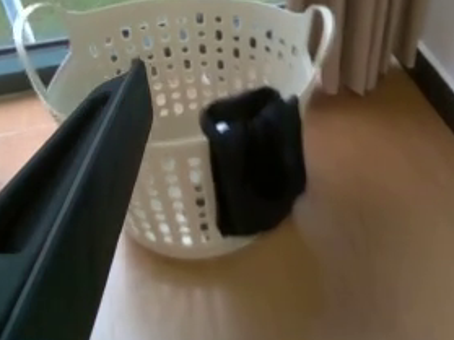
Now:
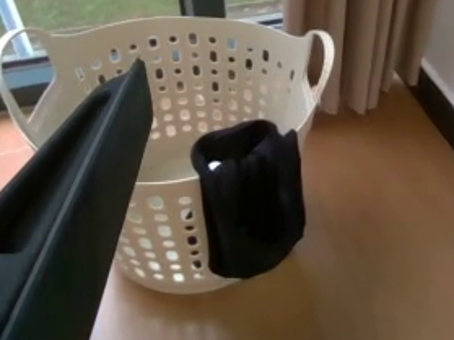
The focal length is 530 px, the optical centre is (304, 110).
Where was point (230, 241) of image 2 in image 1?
[236, 199]
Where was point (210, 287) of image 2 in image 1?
[217, 251]
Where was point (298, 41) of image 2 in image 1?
[299, 17]
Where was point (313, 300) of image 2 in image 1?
[314, 266]
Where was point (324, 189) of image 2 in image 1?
[325, 166]
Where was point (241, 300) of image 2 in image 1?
[246, 266]
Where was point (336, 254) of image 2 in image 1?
[336, 225]
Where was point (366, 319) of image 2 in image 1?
[366, 284]
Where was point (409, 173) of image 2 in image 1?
[407, 151]
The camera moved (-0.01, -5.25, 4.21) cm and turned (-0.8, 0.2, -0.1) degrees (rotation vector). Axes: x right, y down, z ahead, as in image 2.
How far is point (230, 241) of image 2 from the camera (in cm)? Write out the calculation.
In image 1: (236, 199)
Lens distortion: small
Without the rotation = (236, 199) rotated by (0.8, -0.2, 0.1) degrees = (234, 191)
Parallax in y = 191 - 241 = -50 px
Pixels from centre = 191 - 110 = 81 px
Depth = (focal length · move down - pixels from centre · move ahead) / parallax = (530 · (-5.25) - 81 · 4.21) / (-50) = (-2782.5 - 341.01) / (-50) = -3123.51 / (-50) = 62.5 cm
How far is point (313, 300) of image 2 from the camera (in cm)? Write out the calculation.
In image 1: (314, 266)
Lens distortion: small
Without the rotation = (314, 266) rotated by (0.8, -0.2, 0.1) degrees = (312, 258)
Parallax in y = 258 - 300 = -42 px
Pixels from centre = 258 - 110 = 148 px
Depth = (focal length · move down - pixels from centre · move ahead) / parallax = (530 · (-5.25) - 148 · 4.21) / (-42) = (-2782.5 - 623.08) / (-42) = -3405.58 / (-42) = 81.1 cm
